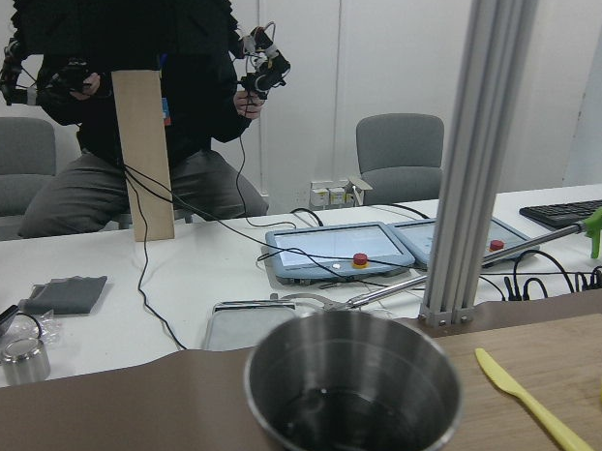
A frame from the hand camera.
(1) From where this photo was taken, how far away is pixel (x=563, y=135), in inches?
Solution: 88.0 in or so.
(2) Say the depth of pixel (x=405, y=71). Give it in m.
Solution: The camera is 2.469 m from pixel (x=405, y=71).
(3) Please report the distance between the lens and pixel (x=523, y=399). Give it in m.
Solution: I'd estimate 0.462 m.
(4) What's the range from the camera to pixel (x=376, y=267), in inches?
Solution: Its depth is about 35.4 in.
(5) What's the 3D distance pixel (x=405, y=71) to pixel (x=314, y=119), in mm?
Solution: Around 567 mm, point to point.
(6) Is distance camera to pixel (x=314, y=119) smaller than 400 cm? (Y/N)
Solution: Y.
